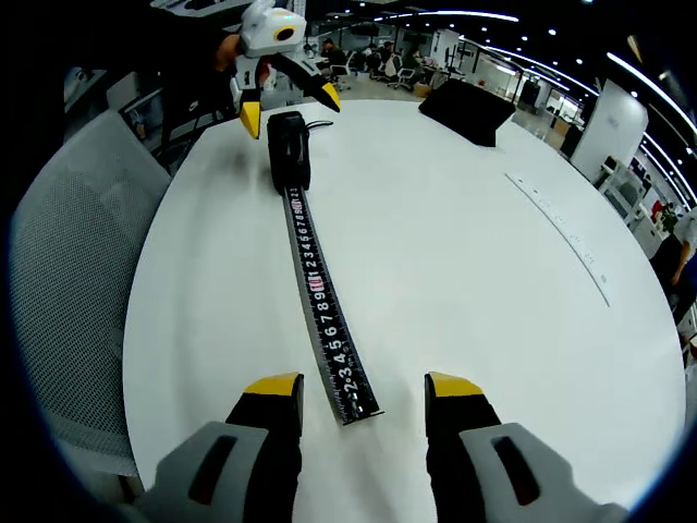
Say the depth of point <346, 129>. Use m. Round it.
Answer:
Close to 0.39 meters.
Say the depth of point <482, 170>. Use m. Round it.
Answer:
Close to 0.33 meters.
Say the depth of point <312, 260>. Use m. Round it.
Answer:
Close to 0.19 meters.
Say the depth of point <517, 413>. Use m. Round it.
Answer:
Close to 0.12 meters.
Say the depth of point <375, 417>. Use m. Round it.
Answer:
Close to 0.13 meters.
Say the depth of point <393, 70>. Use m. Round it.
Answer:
Close to 3.29 meters.
